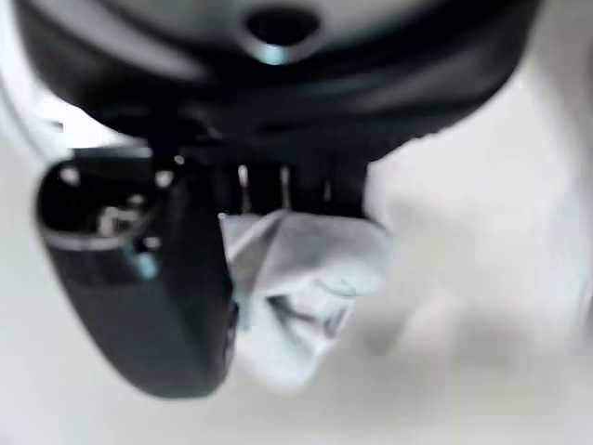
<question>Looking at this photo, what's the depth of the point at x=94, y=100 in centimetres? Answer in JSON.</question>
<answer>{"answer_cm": 5.7}</answer>
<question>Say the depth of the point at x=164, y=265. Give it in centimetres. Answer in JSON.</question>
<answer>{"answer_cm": 4.8}</answer>
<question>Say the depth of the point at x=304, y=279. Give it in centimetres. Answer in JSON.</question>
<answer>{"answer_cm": 8.1}</answer>
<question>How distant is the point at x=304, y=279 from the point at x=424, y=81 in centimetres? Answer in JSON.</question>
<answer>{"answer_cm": 5.6}</answer>
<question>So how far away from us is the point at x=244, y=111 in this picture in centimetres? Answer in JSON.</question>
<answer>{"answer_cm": 6.0}</answer>
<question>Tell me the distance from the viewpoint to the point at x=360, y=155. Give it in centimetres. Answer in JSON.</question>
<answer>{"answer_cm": 7.6}</answer>
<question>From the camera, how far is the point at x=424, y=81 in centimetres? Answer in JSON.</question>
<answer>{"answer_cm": 5.8}</answer>
